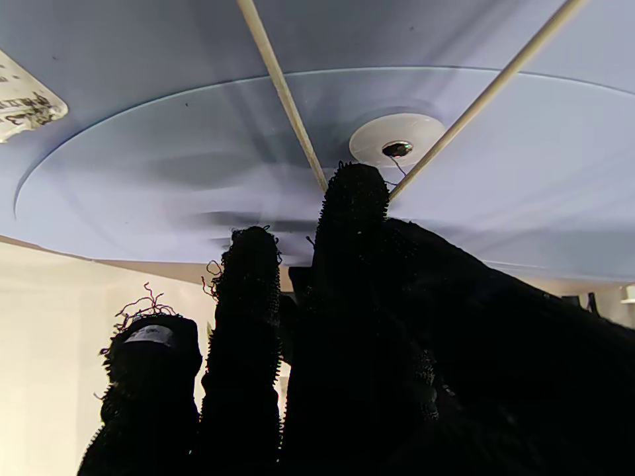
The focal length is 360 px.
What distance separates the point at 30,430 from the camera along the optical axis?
33.6 centimetres

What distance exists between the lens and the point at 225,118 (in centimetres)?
9.1

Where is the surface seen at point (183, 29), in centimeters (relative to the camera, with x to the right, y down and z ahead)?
(-2.6, -4.0, 6.8)

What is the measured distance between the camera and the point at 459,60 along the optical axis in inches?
2.98

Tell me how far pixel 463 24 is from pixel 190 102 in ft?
0.202

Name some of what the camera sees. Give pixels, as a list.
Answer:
- blue envelope (479, 219)
- string clasp (397, 150)

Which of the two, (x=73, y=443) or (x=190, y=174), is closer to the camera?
(x=190, y=174)

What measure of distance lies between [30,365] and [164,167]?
0.365 meters

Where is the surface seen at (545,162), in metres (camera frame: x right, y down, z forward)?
(0.065, -0.021, 0.105)

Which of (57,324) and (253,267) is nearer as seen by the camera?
(253,267)

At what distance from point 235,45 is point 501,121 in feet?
0.209

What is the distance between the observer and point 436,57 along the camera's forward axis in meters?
0.075

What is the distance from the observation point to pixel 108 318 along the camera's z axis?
44.7cm

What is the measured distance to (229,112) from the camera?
0.089 meters

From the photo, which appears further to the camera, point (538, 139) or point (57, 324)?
point (57, 324)

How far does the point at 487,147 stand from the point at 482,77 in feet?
0.075

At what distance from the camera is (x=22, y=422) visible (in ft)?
1.084

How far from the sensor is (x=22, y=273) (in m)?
0.347
